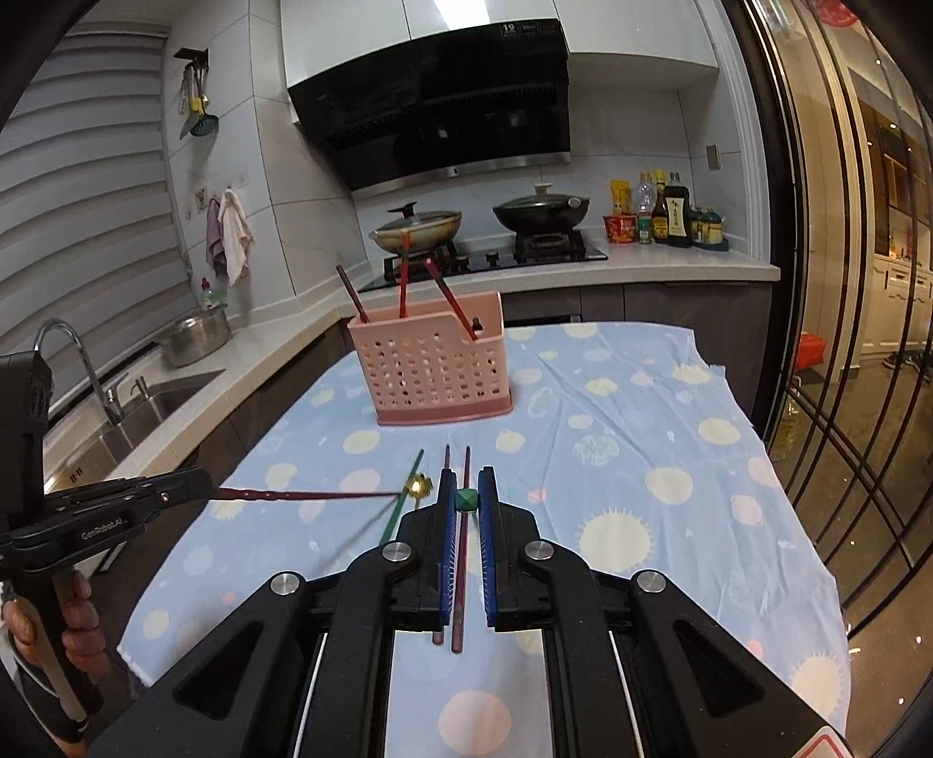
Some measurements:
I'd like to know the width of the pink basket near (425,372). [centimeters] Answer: Somewhere near 17.8 centimeters.
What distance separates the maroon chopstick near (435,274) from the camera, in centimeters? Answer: 33.7 centimeters.
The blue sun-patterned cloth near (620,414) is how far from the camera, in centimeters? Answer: Depth: 41.4 centimeters.
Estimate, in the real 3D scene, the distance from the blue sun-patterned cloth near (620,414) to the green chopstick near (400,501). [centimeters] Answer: About 27.4 centimeters apart.
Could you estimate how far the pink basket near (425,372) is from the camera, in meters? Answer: About 0.437 meters.
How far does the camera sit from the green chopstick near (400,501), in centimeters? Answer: Around 35.4 centimeters.
